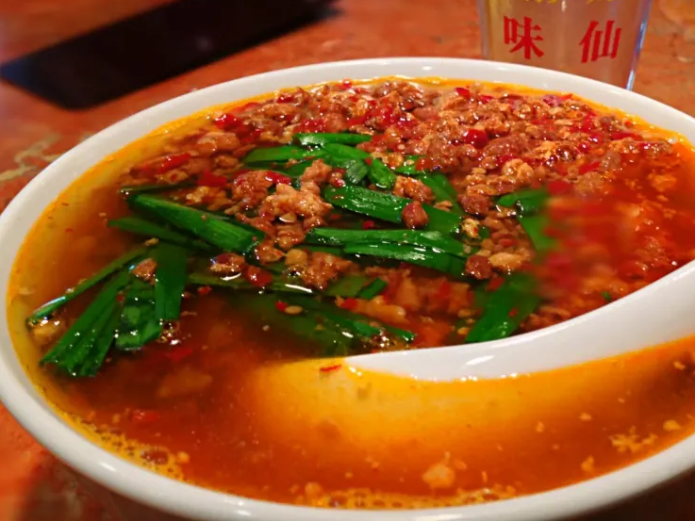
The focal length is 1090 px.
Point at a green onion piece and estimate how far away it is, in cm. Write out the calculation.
Pixel: (386, 238)
Edge pixels: (305, 235), (463, 244)
Apparent size = √((463 - 305)² + (244 - 235)²) = 158 px
Actual size ≈ 3.8 cm
Distance = focal length · actual size / apparent size = 1090 · 3.8 / 158 = 26.2 cm
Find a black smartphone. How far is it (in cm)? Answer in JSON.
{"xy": [169, 40], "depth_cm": 43.8}
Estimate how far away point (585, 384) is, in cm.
22.9
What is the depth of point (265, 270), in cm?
25.5
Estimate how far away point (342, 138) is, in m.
0.299
